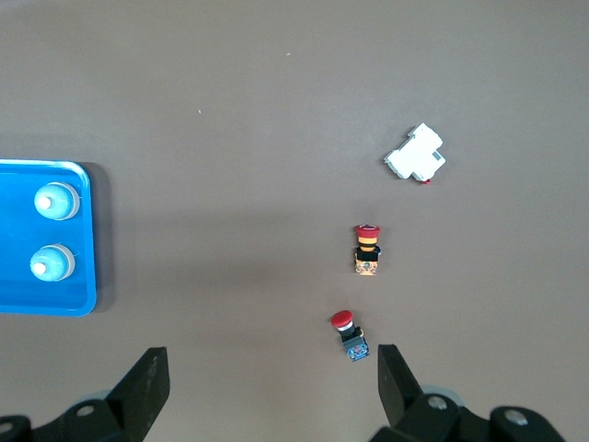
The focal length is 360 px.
- How far off is the bells near (x=51, y=264) from whoever took this picture?
- Approx. 58.6cm
- Q: distance between the bells near (x=51, y=264) and point (x=33, y=98)?
- Approx. 27.6cm
- How far does the camera sit from point (x=33, y=98)?
- Approx. 58.4cm
- Depth comparison between point (x=522, y=138) and point (x=208, y=361): which is farther?
- Point (x=208, y=361)
- In this picture, how far from the camera is point (x=339, y=124)?
- Approx. 56.2cm
- What's the depth of point (x=259, y=221) in this frame?
- Approx. 59.4cm
- Check: point (x=498, y=37) nearer than 79cm to camera? (Y/N)
- Y
